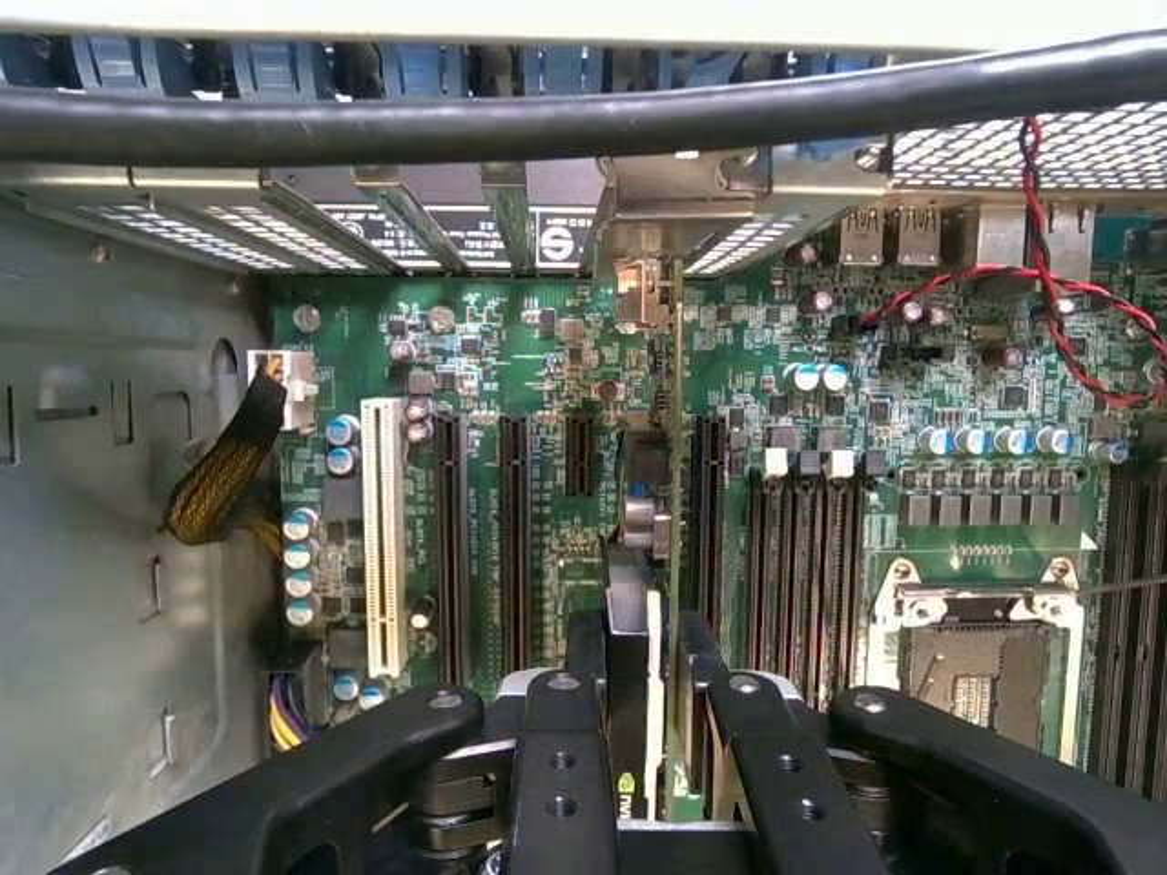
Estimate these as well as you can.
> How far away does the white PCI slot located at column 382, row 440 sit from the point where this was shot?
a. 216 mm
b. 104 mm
a
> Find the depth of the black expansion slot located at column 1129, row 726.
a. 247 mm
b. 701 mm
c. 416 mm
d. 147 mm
a
